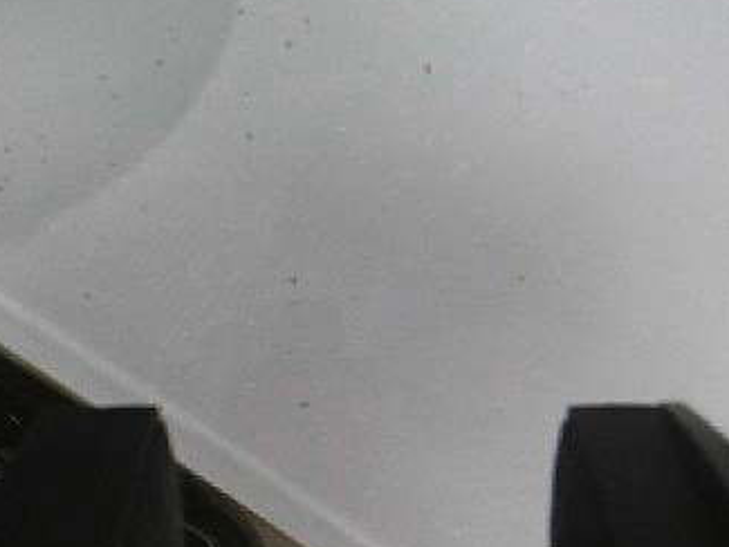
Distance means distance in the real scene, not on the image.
I want to know how far the spot at pixel (x=377, y=218) is from the spot at pixel (x=180, y=283). Answer in a sentence.

The straight-line distance between the spot at pixel (x=377, y=218) and the spot at pixel (x=180, y=283) is 2.0 inches.

Range to the spot at pixel (x=180, y=283)? Answer in a sentence.

In camera coordinates, the spot at pixel (x=180, y=283) has a depth of 10.5 inches.

Is the camera more than 2 inches away from the spot at pixel (x=146, y=483)? (yes/no)

yes

Tell me the distance from the viewpoint to the spot at pixel (x=377, y=218). Answer in a sentence.

In this image, the depth of the spot at pixel (x=377, y=218) is roughly 10.6 inches.

Estimate how far from the lens the spot at pixel (x=209, y=364) is. Answer in a sentence.

Seen from the camera, the spot at pixel (x=209, y=364) lies at a depth of 10.5 inches.

In this picture, how far from the camera is the spot at pixel (x=593, y=288)? Answer in a sentence.

The z-distance from the camera to the spot at pixel (x=593, y=288) is 10.6 inches.

Depth reading at the spot at pixel (x=200, y=63)? Answer in a sentence.

The distance between the camera and the spot at pixel (x=200, y=63) comes out to 10.7 inches.

